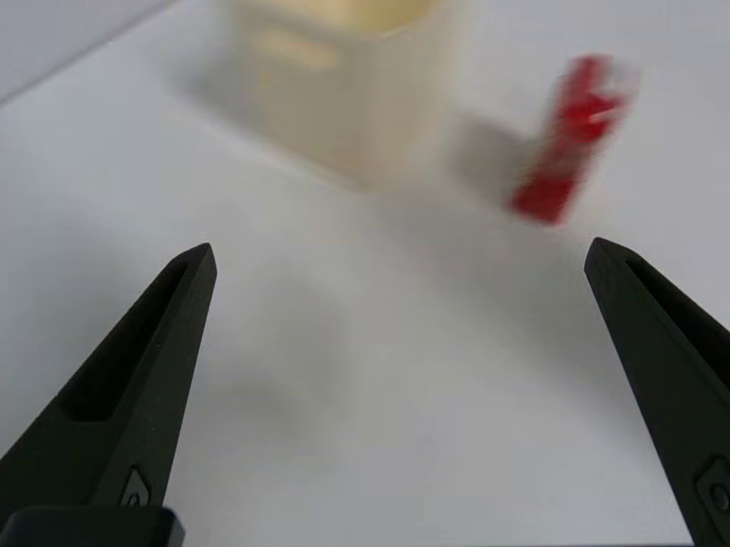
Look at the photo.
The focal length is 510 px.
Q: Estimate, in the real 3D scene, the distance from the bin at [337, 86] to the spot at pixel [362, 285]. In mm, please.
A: 111
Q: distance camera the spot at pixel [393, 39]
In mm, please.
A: 228
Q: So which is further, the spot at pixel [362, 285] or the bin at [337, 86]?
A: spot at pixel [362, 285]
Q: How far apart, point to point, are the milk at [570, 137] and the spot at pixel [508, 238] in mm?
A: 79
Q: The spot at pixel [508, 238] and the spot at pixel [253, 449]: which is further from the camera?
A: spot at pixel [508, 238]
